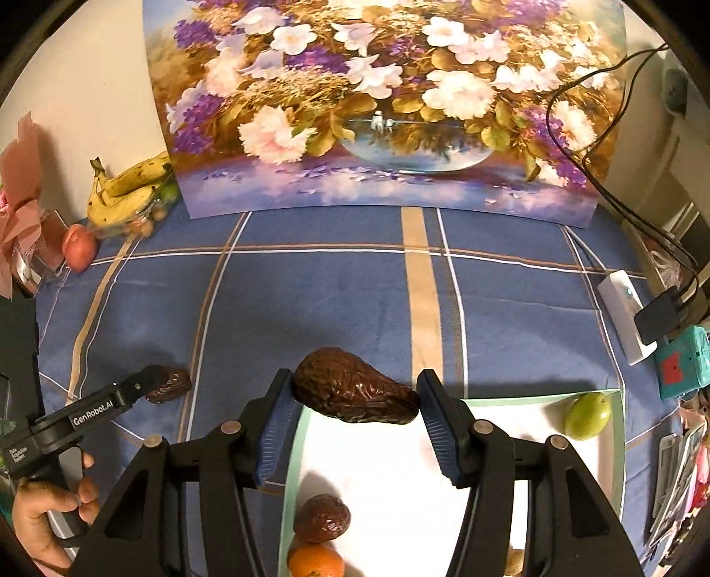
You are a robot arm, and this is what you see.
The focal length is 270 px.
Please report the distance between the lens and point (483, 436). 7.0 cm
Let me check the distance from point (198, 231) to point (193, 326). 14.7 cm
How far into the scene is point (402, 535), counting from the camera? 14.5 cm
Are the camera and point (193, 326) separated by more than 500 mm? no
